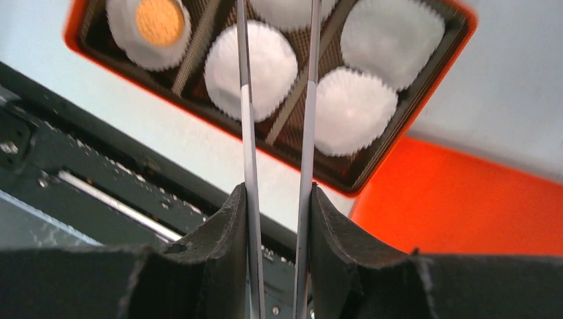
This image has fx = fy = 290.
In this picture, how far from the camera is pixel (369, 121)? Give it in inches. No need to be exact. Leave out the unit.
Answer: 12
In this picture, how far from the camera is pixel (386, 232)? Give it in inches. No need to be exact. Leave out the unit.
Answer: 14
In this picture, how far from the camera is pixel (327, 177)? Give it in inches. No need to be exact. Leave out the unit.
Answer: 12
